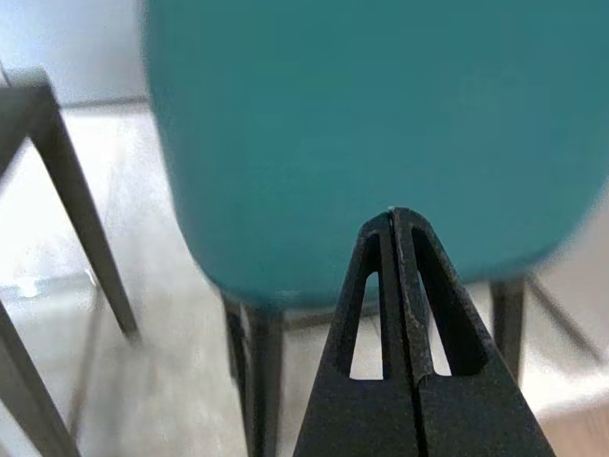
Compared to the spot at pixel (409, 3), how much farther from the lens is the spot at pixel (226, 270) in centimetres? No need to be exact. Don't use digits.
Fifteen centimetres.

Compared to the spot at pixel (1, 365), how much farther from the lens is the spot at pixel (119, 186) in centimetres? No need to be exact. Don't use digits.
One hundred eight centimetres.

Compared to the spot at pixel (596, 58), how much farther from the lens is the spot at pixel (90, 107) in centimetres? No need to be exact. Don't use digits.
One hundred eighty-four centimetres.

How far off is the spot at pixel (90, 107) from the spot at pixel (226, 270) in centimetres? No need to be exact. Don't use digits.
One hundred ninety-seven centimetres.

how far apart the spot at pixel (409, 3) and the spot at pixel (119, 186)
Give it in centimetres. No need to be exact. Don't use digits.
One hundred fifty-five centimetres.

